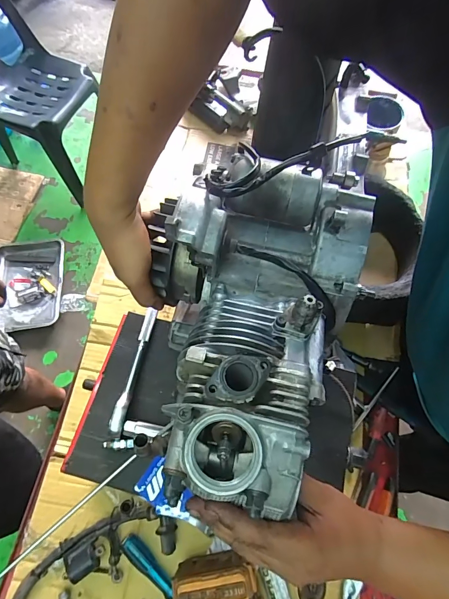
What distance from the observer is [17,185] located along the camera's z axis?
5.159ft

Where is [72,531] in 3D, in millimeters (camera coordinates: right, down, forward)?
(-241, 368, 560)

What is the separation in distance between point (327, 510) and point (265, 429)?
10.4 cm

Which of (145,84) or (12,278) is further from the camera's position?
(12,278)

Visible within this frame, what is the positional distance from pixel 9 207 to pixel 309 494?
170.8 cm

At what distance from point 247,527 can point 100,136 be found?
32.5cm

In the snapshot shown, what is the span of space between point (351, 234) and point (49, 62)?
4.893 feet

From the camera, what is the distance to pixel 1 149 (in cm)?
158.2

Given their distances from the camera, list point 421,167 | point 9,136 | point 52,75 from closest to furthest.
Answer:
point 52,75, point 9,136, point 421,167

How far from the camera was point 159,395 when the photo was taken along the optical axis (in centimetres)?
48.3

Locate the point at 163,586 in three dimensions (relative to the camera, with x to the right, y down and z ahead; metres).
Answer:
(-0.091, 0.429, 0.531)

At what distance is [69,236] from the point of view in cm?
149.7

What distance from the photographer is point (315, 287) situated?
0.347 m

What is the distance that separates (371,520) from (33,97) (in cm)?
160.5

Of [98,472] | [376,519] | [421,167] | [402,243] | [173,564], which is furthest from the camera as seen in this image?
[421,167]

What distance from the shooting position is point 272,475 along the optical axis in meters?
0.257

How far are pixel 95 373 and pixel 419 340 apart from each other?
53.6 centimetres

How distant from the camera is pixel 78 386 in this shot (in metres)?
0.633

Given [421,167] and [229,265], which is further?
[421,167]

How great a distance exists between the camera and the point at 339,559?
281mm

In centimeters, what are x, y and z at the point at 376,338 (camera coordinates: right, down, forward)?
(29.7, 7.6, 68.1)

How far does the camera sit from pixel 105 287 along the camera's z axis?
2.227 feet

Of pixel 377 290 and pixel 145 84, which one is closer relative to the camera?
pixel 145 84
